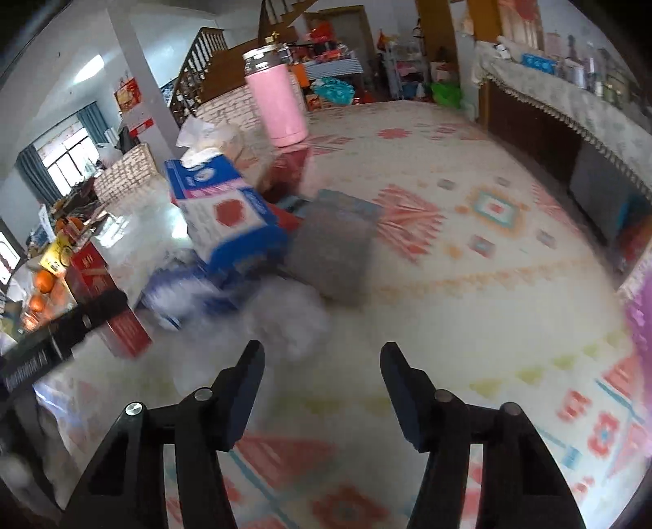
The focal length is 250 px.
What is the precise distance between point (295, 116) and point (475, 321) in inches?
15.11

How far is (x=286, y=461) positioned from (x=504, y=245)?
8.24 inches

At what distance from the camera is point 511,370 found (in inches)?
4.13

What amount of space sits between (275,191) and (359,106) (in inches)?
16.19

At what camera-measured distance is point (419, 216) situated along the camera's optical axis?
0.643ft

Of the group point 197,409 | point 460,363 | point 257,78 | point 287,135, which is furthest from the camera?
point 287,135

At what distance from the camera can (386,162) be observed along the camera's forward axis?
265 mm

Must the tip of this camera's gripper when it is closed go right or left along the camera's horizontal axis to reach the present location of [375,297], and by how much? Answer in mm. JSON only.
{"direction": "right", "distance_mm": 34}

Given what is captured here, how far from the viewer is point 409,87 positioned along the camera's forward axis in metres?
2.617

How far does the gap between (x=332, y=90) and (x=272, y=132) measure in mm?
2119

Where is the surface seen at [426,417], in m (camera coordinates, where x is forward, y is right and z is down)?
(0.065, 0.033, 0.043)

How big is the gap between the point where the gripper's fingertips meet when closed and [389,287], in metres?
0.063

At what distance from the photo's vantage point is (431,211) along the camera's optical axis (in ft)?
0.644

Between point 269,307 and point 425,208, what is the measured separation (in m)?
0.158

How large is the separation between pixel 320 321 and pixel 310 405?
54 millimetres

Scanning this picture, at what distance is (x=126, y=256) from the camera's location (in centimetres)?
30.9

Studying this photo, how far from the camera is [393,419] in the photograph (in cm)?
11.1

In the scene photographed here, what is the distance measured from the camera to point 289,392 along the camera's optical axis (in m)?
0.134

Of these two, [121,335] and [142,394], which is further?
[142,394]

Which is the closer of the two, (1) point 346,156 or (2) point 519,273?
(2) point 519,273

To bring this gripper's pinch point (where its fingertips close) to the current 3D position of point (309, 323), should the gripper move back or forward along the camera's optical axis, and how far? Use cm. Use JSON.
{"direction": "forward", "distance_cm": 2.9}

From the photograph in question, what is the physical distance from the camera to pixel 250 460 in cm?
11.1

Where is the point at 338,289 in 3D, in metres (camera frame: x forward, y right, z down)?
(0.152, 0.010, 0.005)

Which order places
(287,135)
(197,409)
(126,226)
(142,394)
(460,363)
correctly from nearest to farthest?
(197,409) → (460,363) → (142,394) → (287,135) → (126,226)

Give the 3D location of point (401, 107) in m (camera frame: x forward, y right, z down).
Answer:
(0.412, 0.168, -0.364)

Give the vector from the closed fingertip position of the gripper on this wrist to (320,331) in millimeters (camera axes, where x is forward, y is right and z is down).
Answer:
(25, -2, -5)
